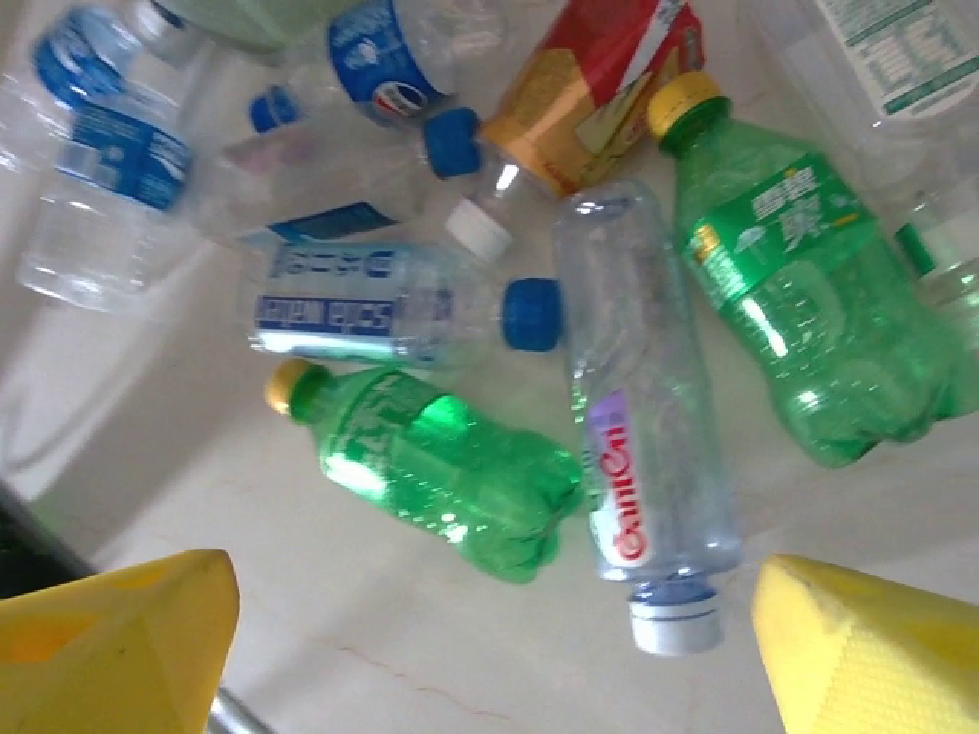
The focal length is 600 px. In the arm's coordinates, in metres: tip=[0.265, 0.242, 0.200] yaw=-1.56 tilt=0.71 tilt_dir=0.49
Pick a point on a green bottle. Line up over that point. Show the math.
Green bottle: at (436, 467)
Going straight down, the gripper lands at: (628, 512)
Gap right in the picture ≈ -0.077 m
Gap up in the picture ≈ 0.016 m
Picture right, in the arm's axes = (cos(yaw), sin(yaw)) = (cos(-1.56), sin(-1.56)) = (0.011, -1.000)
Picture up, in the arm's axes = (-sin(yaw), cos(yaw)) = (1.000, 0.011)
Move = gap right × picture right + gap up × picture up = -0.077 × (0.011, -1.000) + 0.016 × (1.000, 0.011) = (0.015, 0.077) m
New position = tip + move = (0.265, 0.242) + (0.015, 0.077) = (0.280, 0.319) m
Distance to move = √(0.015² + 0.077²) = 0.078 m
Already lined up (within 0.02 m)? 0.078 ≥ 0.02, so no
